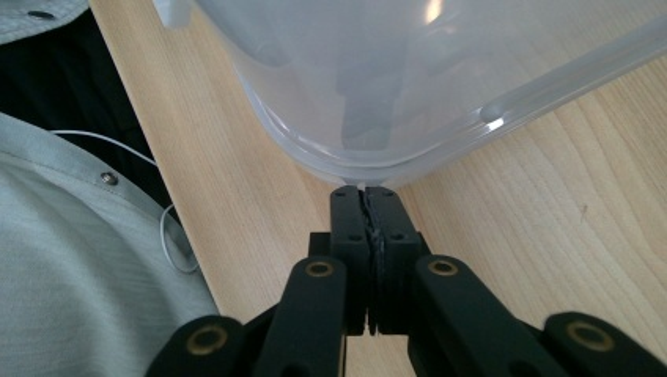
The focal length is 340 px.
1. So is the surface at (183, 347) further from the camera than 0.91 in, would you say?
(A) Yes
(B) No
A
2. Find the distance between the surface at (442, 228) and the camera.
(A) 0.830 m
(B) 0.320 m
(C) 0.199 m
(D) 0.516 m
C
